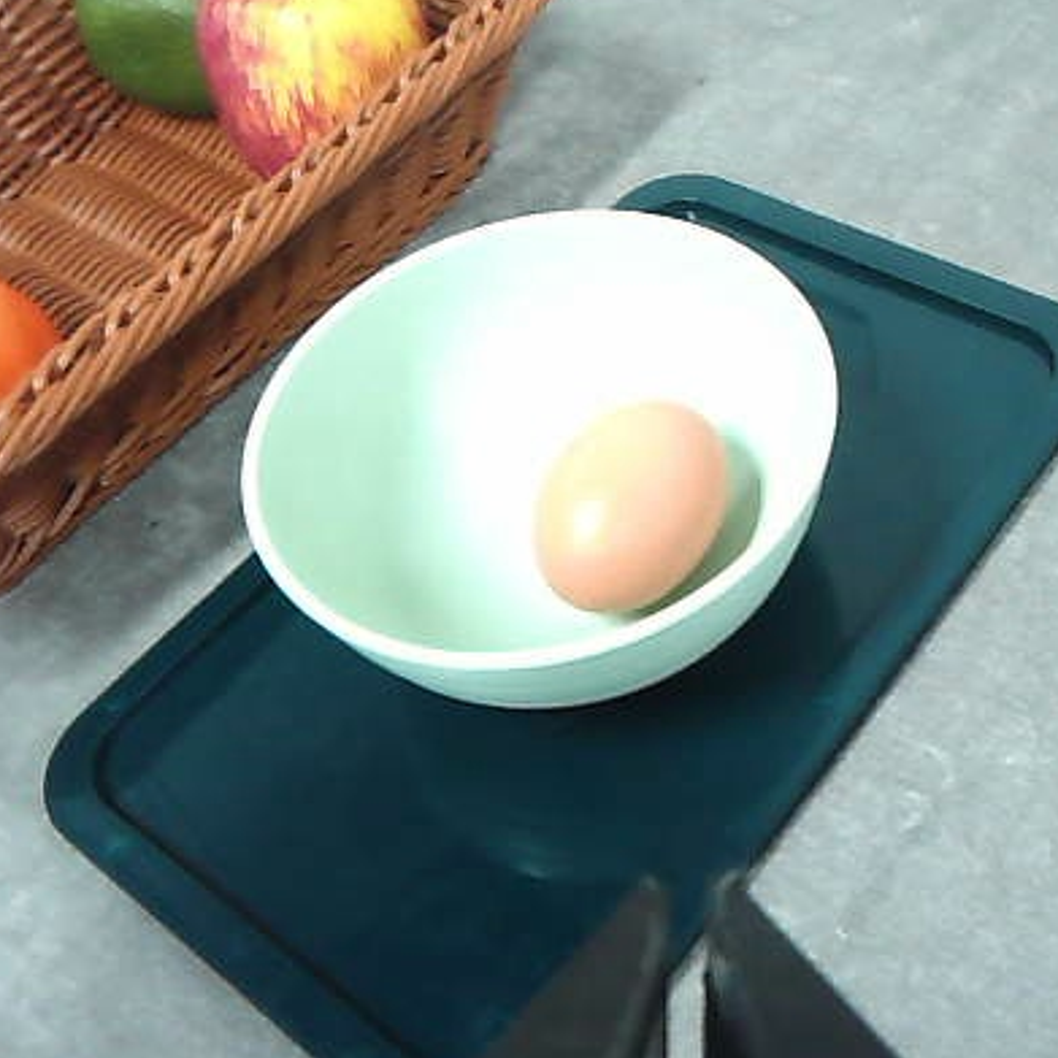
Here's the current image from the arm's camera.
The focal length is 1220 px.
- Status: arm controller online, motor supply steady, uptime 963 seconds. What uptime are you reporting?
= 963 seconds
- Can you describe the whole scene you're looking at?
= A pale green bowl with an egg inside sits on a dark teal tray on a grey surface. To the upper left is a brown wicker basket holding a red and yellow apple, something green and something orange. The dark tips of my gripper show at the bottom.
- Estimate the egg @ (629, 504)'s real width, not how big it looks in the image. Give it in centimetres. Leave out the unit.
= 4.2
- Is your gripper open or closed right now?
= Slightly open
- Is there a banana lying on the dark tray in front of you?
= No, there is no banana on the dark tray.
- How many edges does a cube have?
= A cube has twelve edges.
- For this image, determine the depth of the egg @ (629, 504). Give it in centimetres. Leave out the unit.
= 27.7
